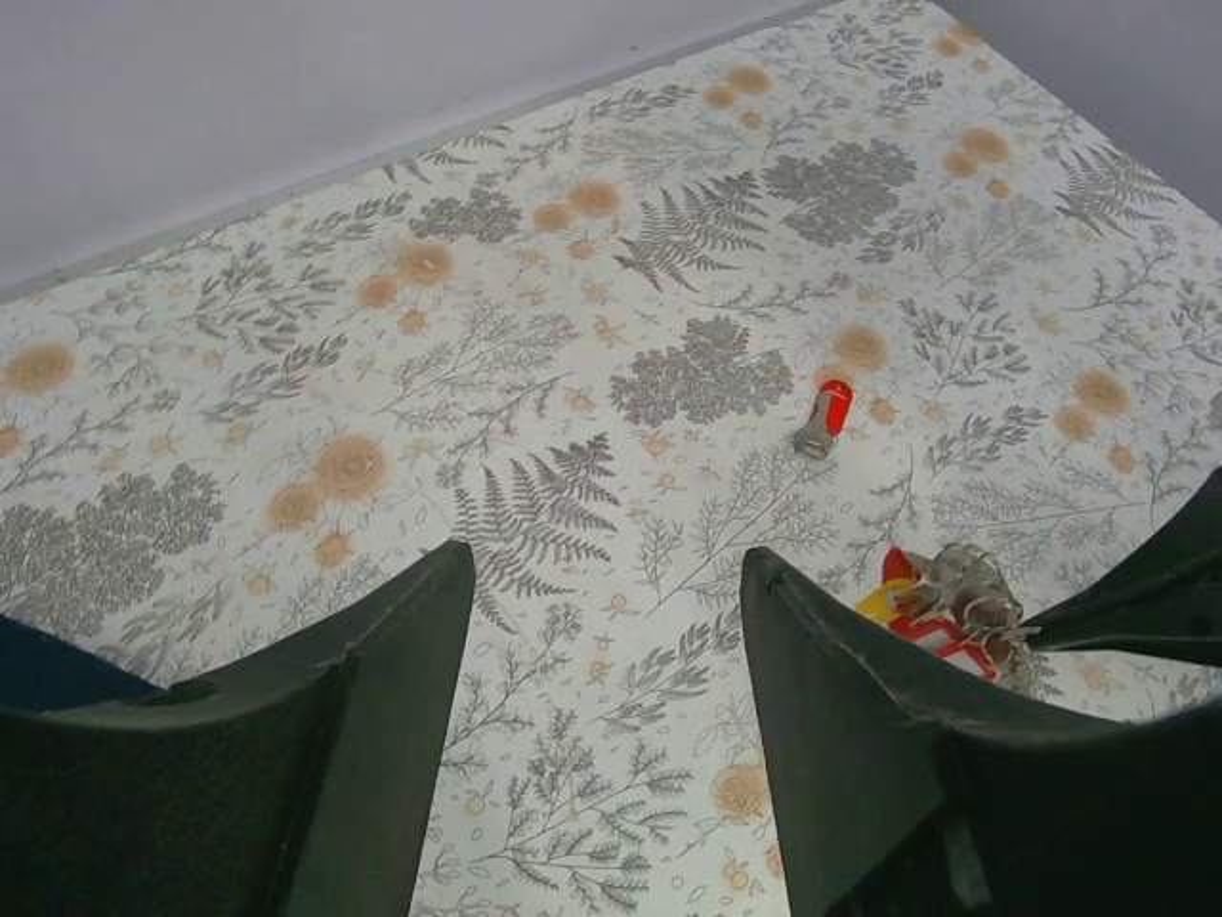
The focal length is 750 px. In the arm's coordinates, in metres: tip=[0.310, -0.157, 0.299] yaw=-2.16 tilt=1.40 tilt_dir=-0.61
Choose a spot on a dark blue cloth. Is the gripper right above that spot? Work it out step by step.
Dark blue cloth: at (48, 673)
Where the gripper would land: (550, 769)
Gap right in the picture ≈ -0.258 m
Gap up in the picture ≈ 0.038 m
Picture right, in the arm's axes = (cos(yaw), sin(yaw)) = (cos(-2.16), sin(-2.16)) = (-0.556, -0.831)
Picture up, in the arm's axes = (-sin(yaw), cos(yaw)) = (0.831, -0.556)
Move = gap right * picture right + gap up * picture up = -0.258 * (-0.556, -0.831) + 0.038 * (0.831, -0.556) = (0.175, 0.193) m
Goal = tip + move = (0.310, -0.157) + (0.175, 0.193) = (0.485, 0.036) m
Length of the move = sqrt(0.175^2 + 0.193^2) = 0.261 m
Lined up (within 0.02 m)? 0.261 >= 0.02, so no
